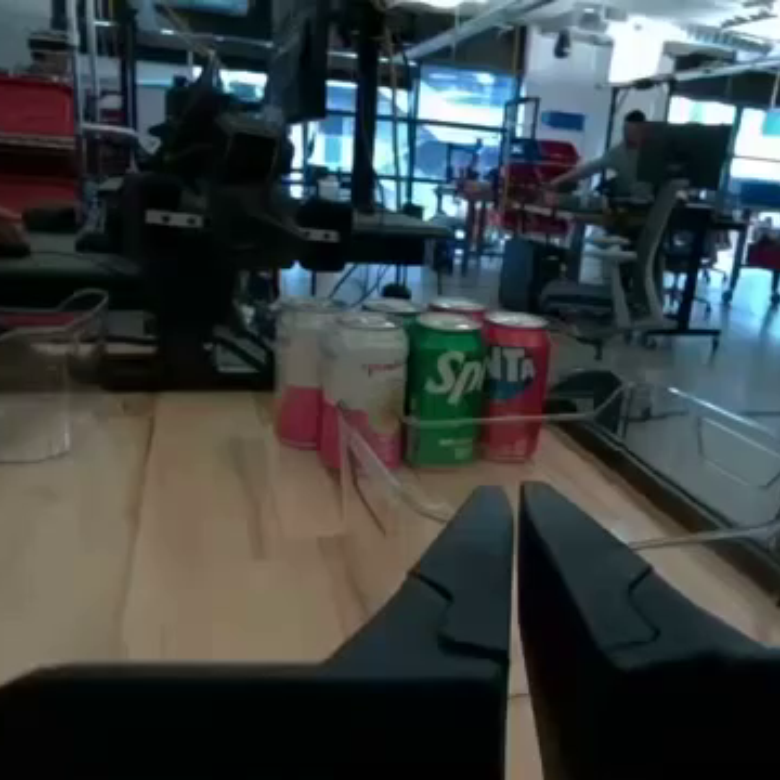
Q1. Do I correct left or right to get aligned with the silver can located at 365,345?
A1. left

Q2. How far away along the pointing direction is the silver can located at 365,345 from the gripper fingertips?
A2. 410 mm

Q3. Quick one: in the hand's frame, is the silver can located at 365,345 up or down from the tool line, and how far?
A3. 96 mm down

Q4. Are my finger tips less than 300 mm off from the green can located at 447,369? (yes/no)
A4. no

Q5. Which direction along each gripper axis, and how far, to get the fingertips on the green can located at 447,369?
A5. 4 mm right; 120 mm down; 428 mm forward

